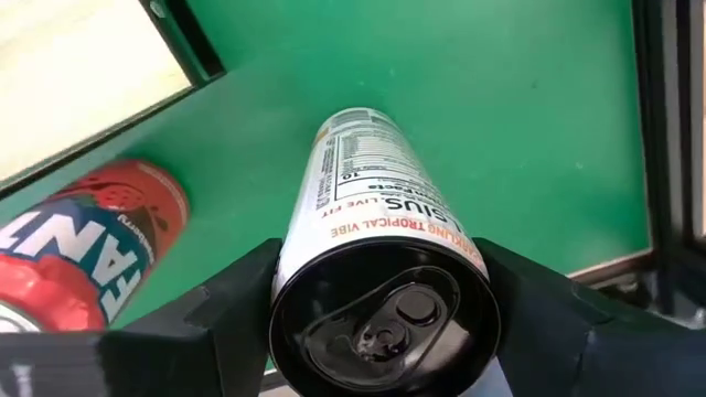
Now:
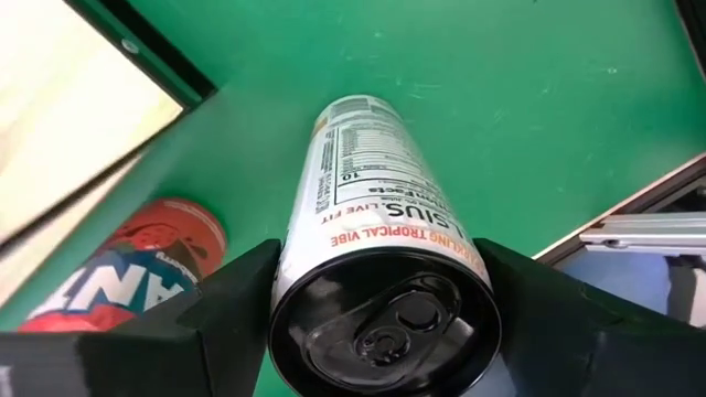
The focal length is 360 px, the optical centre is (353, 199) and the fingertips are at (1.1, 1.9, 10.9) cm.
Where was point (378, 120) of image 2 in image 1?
[379, 129]
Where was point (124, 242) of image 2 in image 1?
[87, 194]
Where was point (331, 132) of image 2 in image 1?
[332, 140]
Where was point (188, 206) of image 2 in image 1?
[160, 175]
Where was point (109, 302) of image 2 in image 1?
[60, 254]
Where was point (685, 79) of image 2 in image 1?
[631, 192]
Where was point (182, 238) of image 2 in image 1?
[148, 206]
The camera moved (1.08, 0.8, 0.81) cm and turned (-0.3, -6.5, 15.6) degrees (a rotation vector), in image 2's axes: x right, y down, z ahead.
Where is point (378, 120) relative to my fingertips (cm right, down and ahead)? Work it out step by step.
Match in image 1: (379, 129)
Lens distortion: small
With the camera's turn undone = (379, 129) rotated by (0.3, 6.5, -15.6) degrees = (400, 116)
Shift in x = 400 − 378 = 22 px
Pixels from centre = 400 − 353 = 47 px
Depth = (focal length × move right − pixels from centre × move ahead) ÷ shift = (360 × 1.08 − 47 × 0.81) ÷ 22 = (388.8 − 38.07) ÷ 22 = 350.73 ÷ 22 = 15.9 cm
Right of the camera = (x − centre x) × depth ÷ focal length = (378 − 353) × 15.9 ÷ 360 = 1.1 cm
Down from the camera = (y − centre y) × depth ÷ focal length = (120 − 199) × 15.9 ÷ 360 = -3.5 cm
From the fingertips = (right, down, depth) − fingertips = (1.1, -3.5, 15.9) − (1.1, 1.9, 10.9) = (0.0, -5.4, 5.0) cm
Between the fingers? no
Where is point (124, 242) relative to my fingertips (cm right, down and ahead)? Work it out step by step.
Match in image 1: (87, 194)
Lens distortion: small
With the camera's turn undone = (87, 194) rotated by (0.3, 6.5, -15.6) degrees = (153, 254)
Shift in x = 153 − 124 = 29 px
Pixels from centre = 153 − 353 = -200 px
Depth = (focal length × move right − pixels from centre × move ahead) ÷ shift = (360 × 1.08 − (-200) × 0.81) ÷ 29 = (388.8 − (-162)) ÷ 29 = 550.8 ÷ 29 = 19.0 cm
Right of the camera = (x − centre x) × depth ÷ focal length = (124 − 353) × 19.0 ÷ 360 = -12.1 cm
Down from the camera = (y − centre y) × depth ÷ focal length = (242 − 199) × 19.0 ÷ 360 = 2.3 cm
From the fingertips = (right, down, depth) − fingertips = (-12.1, 2.3, 19.0) − (1.1, 1.9, 10.9) = (-13.2, 0.4, 8.1) cm
Between the fingers? no
